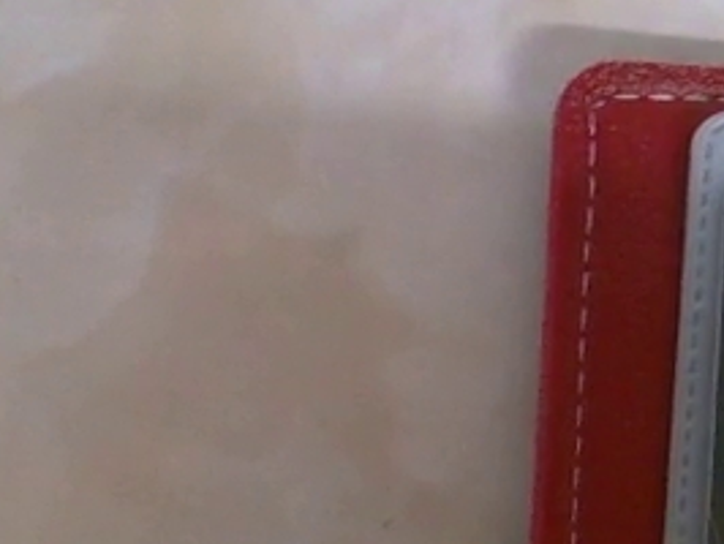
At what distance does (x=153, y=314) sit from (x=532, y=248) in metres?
0.038

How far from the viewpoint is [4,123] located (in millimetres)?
109

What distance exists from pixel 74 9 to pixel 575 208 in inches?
2.10

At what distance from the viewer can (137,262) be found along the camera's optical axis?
0.108 meters

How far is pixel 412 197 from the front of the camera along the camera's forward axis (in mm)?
106

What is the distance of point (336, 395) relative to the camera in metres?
0.107

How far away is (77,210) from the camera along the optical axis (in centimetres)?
10.8

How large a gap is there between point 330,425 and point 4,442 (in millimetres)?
34

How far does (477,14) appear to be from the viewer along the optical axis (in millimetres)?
105

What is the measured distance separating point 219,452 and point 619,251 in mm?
44

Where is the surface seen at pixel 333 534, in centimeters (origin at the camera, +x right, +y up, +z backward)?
(-0.3, -2.7, -10.7)

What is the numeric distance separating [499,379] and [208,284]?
0.100 feet

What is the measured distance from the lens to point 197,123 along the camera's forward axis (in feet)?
0.352

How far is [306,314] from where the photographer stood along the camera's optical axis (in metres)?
0.107

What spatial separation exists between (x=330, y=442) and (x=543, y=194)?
32 millimetres

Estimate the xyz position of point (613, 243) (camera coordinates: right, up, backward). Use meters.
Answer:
(0.023, 0.002, -0.099)

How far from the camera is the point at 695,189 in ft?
0.316

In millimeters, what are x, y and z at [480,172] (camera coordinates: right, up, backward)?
(11, 10, -105)
